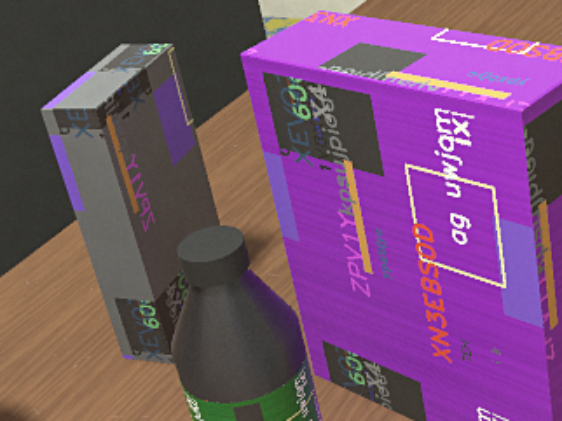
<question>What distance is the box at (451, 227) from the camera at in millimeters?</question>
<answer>523</answer>
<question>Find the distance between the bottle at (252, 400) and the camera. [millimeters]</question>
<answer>507</answer>
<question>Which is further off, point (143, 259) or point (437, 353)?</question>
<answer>point (143, 259)</answer>
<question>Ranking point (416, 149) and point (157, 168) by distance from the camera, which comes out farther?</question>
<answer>point (157, 168)</answer>
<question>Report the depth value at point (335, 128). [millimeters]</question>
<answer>549</answer>
